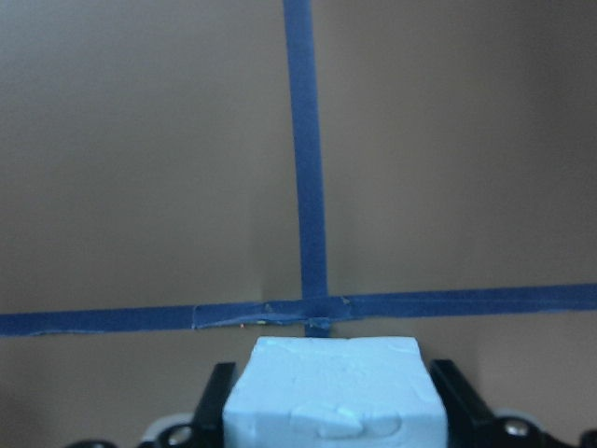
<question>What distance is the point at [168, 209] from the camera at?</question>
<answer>18 cm.</answer>
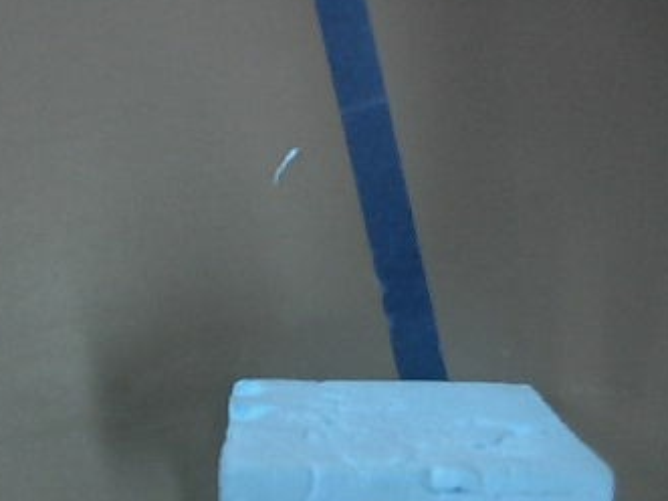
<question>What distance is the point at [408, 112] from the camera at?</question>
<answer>19 cm.</answer>
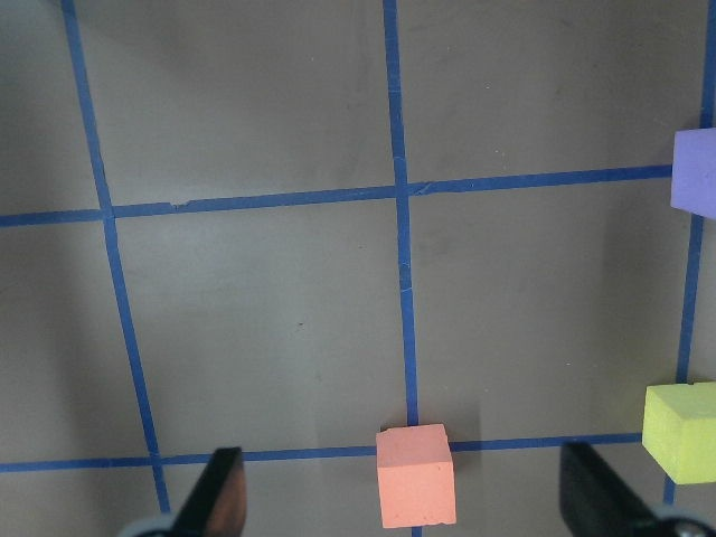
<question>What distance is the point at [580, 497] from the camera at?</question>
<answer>13 cm.</answer>
